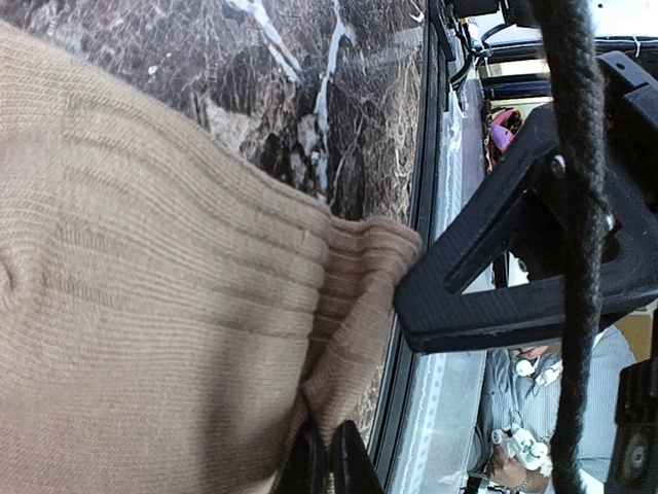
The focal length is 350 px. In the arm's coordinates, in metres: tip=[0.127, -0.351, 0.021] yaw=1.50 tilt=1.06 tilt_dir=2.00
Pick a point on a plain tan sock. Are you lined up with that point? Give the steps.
Plain tan sock: pixel (192, 309)
Going straight down, the gripper lands at: (327, 432)
Error right in the picture ≈ -0.035 m
Error up in the picture ≈ 0.040 m
Picture right, in the arm's axes = (cos(yaw), sin(yaw)) = (cos(1.50), sin(1.50)) = (0.071, 0.997)
Picture up, in the arm's axes = (-sin(yaw), cos(yaw)) = (-0.997, 0.071)
Move = error right × picture right + error up × picture up = -0.035 × (0.071, 0.997) + 0.040 × (-0.997, 0.071) = (-0.042, -0.032) m
New position = tip + move = (0.127, -0.351) + (-0.042, -0.032) = (0.085, -0.383) m
Distance to move = √((-0.042)² + (-0.032)²) = 0.053 m
Lined up (within 0.02 m)? 0.053 ≥ 0.02, so no
